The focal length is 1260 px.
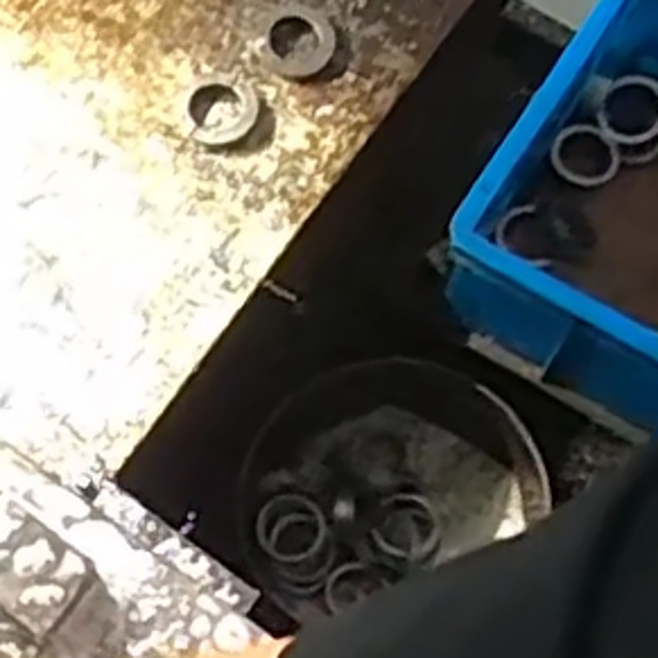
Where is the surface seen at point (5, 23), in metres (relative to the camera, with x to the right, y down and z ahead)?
(-0.196, -0.186, 0.745)

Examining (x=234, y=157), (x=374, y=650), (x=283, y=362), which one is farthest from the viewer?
(x=283, y=362)

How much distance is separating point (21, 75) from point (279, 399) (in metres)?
0.28

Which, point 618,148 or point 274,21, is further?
point 618,148

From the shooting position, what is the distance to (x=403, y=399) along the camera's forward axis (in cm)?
87.1

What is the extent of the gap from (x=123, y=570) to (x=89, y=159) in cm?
25.0

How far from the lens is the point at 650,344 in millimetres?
699

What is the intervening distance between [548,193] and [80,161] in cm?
31.1

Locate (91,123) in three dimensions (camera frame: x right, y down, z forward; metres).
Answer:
(-0.139, -0.121, 0.727)

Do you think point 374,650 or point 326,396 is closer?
point 374,650

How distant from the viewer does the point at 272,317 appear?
0.83 meters

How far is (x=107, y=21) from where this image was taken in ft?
2.47

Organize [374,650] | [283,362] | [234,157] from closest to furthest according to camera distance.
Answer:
[374,650]
[234,157]
[283,362]

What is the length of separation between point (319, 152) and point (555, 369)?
7.93 inches

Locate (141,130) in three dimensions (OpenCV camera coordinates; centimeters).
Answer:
(-10.9, -11.6, 72.5)

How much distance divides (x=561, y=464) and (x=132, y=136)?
0.39m

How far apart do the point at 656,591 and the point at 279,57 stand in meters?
0.52

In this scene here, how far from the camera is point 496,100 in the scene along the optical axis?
94.1cm

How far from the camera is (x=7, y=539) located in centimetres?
55.7

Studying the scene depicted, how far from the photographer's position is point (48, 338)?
0.68 m

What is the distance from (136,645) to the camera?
0.57 m

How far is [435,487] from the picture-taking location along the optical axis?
0.88 m

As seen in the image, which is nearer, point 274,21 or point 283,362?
point 274,21
